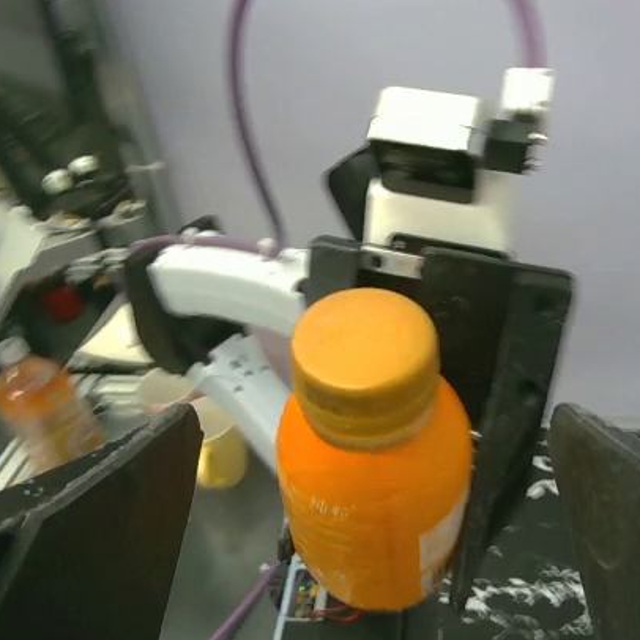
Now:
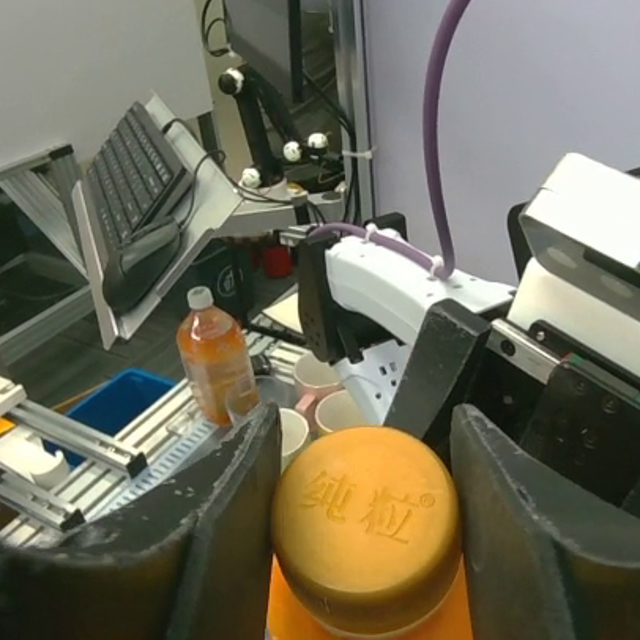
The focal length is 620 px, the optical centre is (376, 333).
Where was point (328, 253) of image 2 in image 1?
[153, 266]
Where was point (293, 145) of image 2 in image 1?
[58, 174]
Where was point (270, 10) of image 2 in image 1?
[22, 32]
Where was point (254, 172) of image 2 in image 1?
[24, 209]
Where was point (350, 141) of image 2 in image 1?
[137, 154]
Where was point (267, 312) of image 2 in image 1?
[83, 350]
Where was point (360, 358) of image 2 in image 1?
[209, 360]
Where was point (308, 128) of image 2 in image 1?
[66, 154]
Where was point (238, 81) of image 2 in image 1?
out of view
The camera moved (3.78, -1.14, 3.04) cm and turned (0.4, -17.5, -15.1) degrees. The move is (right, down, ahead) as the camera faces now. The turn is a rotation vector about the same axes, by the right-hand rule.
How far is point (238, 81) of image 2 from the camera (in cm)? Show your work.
Same point in image 1: out of view, so can't triangulate
Depth: about 127.2 cm
